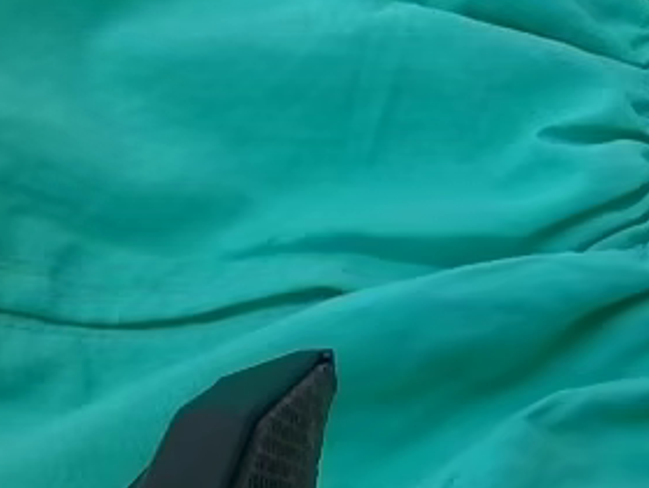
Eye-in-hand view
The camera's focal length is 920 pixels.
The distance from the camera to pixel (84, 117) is 19.8 centimetres.
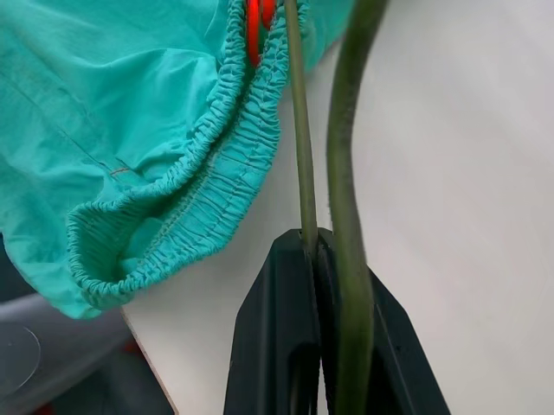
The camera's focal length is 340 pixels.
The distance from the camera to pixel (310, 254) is 7.8 centimetres.
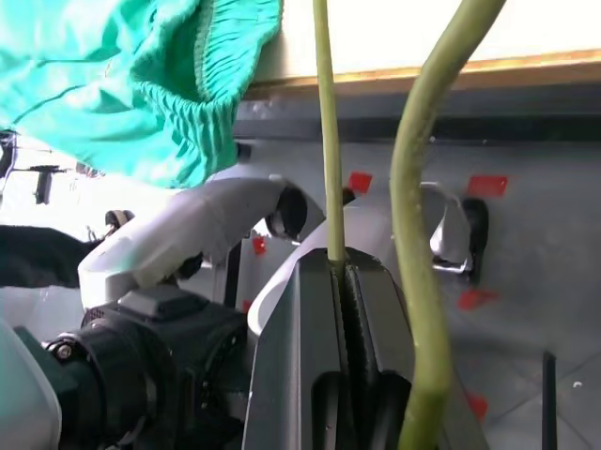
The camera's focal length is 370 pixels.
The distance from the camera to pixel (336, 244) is 8.6 centimetres.
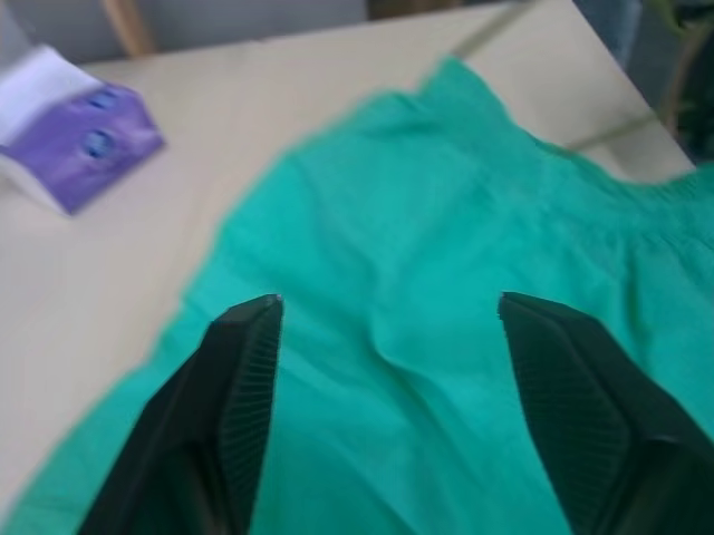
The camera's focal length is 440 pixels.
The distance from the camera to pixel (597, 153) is 32.8 centimetres.
